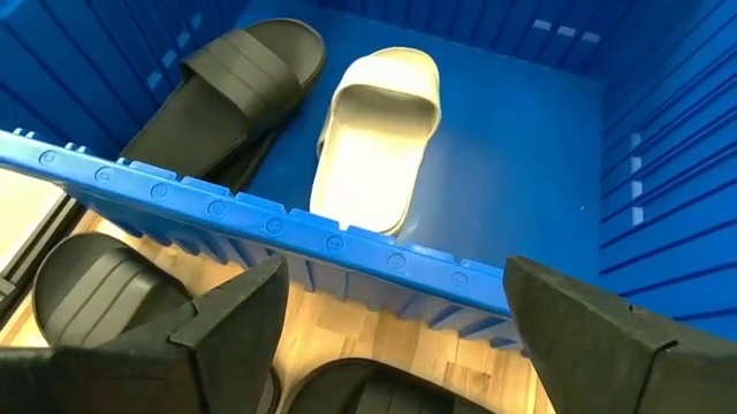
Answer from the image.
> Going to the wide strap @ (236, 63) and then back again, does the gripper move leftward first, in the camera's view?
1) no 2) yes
2
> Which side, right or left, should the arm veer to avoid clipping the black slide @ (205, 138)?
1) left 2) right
2
